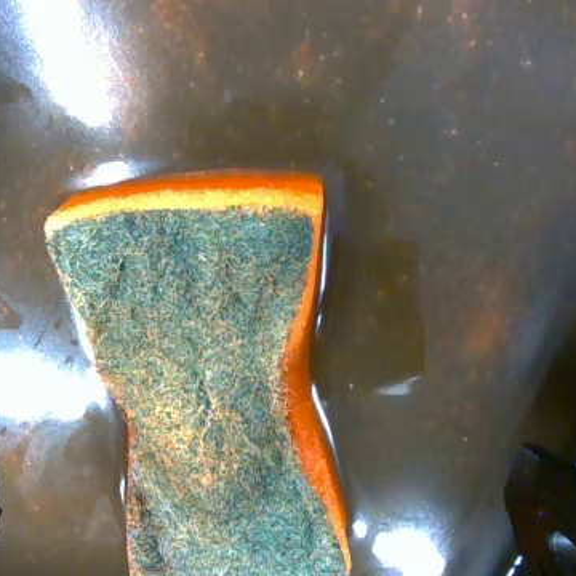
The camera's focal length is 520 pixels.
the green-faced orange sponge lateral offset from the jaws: 12 mm left
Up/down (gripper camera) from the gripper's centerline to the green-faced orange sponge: Up
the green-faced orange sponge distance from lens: 98 mm
